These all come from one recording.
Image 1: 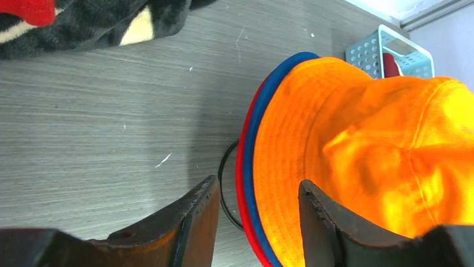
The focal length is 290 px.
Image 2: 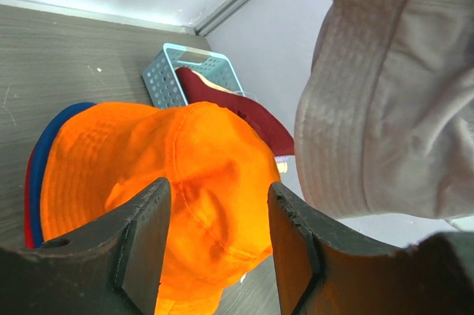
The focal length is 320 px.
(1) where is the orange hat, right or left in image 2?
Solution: left
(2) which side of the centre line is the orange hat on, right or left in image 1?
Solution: right
